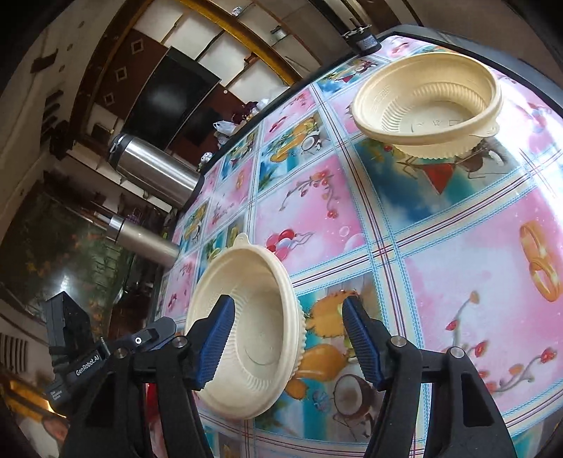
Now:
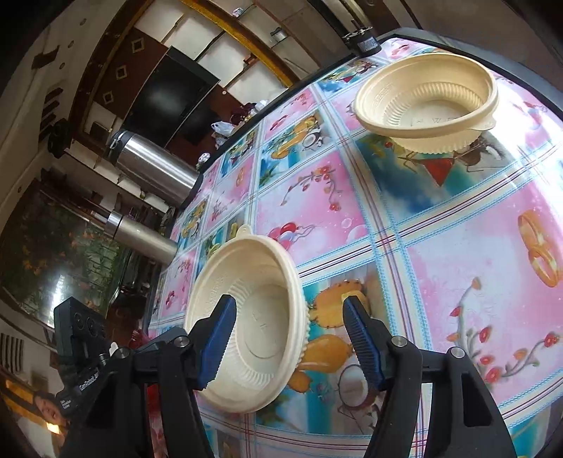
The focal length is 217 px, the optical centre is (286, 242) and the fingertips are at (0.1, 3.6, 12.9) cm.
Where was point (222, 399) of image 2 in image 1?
[222, 403]
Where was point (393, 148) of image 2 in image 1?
[392, 152]
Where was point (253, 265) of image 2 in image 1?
[251, 272]
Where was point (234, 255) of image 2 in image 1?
[231, 263]
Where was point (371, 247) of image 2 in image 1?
[368, 256]
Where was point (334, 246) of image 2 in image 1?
[331, 255]
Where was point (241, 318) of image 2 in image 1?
[240, 324]
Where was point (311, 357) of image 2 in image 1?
[307, 365]
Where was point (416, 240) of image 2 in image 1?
[413, 251]
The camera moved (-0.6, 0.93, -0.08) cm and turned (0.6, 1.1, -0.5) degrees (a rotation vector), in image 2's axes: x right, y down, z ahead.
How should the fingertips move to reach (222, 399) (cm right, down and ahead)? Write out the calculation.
Match in image 1: (222, 403)
Lens distortion: too large to triangulate
Depth by eye ≈ 13.0 cm
Right of the camera ≈ -5.0 cm
Down from the camera ≈ 12.2 cm
From the fingertips = (right, down, depth) - fingertips = (-5.0, 12.2, 13.0) - (0.1, 3.6, 12.9) = (-5.1, 8.6, 0.1) cm
Is that point where the fingertips would close? no
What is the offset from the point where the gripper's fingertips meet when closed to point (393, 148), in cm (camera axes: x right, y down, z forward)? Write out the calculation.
Match in image 1: (392, 152)
Lens distortion: too large to triangulate
Depth by eye ≈ 17.8 cm
Right of the camera ≈ 10.4 cm
Down from the camera ≈ -9.1 cm
From the fingertips = (right, down, depth) - fingertips = (10.4, -9.1, 17.8) - (0.1, 3.6, 12.9) = (10.3, -12.7, 4.9) cm
Is that point where the fingertips would close? no
